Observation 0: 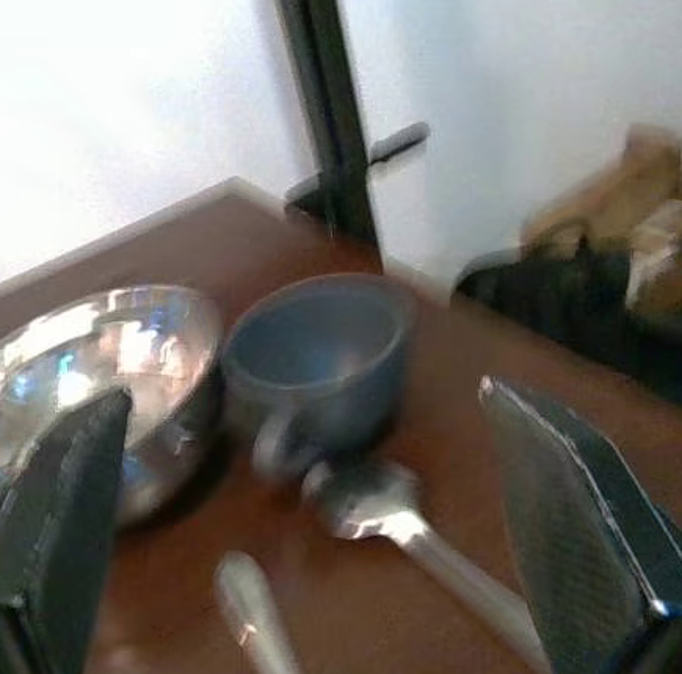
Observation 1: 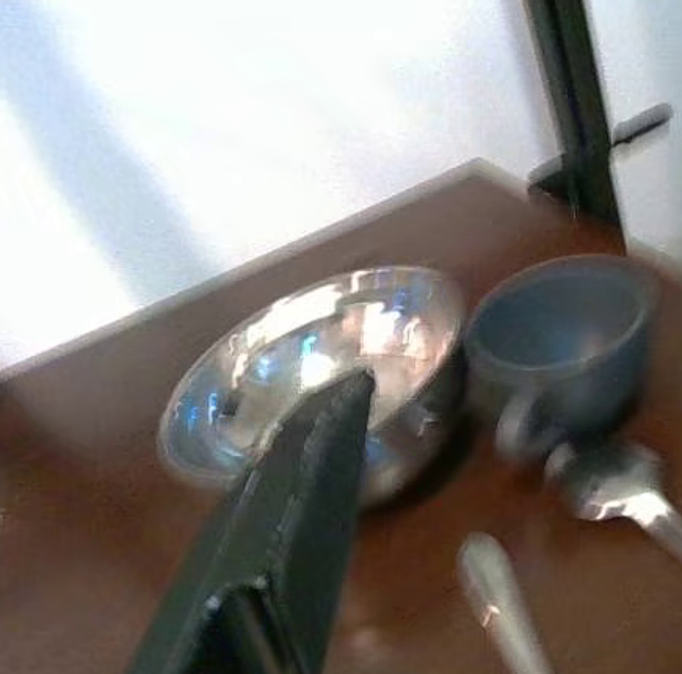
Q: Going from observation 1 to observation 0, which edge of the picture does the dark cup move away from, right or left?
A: right
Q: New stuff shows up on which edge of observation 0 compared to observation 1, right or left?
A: right
